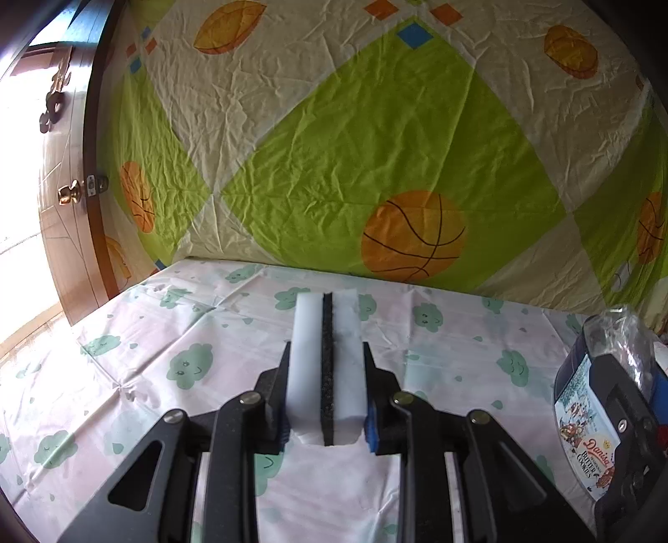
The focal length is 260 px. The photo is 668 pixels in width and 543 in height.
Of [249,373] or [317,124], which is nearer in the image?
[249,373]

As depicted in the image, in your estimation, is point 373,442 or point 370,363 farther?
point 370,363

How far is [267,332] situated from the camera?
28.2cm

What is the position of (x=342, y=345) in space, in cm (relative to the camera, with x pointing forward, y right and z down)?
(9.4, 0.6, 2.2)

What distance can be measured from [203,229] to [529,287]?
0.58 meters

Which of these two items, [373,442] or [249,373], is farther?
[249,373]

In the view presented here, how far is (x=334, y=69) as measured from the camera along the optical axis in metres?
0.24

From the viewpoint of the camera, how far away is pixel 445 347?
0.26 metres

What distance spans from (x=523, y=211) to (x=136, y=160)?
2.316 feet

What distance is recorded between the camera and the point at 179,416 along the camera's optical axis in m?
0.07

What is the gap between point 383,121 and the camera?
266 mm

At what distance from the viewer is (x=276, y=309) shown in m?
0.33

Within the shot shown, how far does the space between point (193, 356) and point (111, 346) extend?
0.417 ft

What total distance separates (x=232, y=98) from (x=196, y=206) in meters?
0.20

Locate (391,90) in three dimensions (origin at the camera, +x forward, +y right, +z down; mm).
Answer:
(243, 81, -244)

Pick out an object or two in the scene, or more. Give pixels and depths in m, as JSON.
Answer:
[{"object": "cloud-print bench", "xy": [166, 334], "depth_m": 0.264}, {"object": "white sponge", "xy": [326, 359], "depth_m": 0.090}]

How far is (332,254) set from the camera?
383mm

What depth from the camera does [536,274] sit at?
0.31 m
